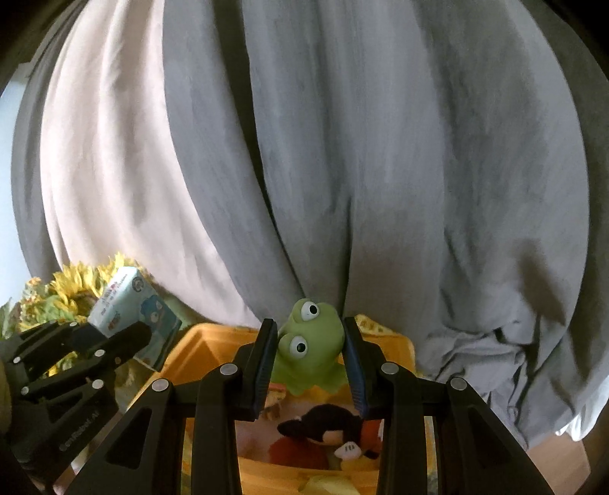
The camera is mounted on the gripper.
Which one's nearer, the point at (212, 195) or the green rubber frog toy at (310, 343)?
Pretty sure it's the green rubber frog toy at (310, 343).
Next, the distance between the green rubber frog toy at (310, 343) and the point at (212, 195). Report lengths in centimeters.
~21.1 centimeters
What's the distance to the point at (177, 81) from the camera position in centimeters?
Estimated at 20.4 centimeters.
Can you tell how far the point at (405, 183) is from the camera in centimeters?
The point at (405, 183) sits about 19.5 centimeters away.
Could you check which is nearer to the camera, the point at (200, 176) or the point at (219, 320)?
Pretty sure it's the point at (200, 176).
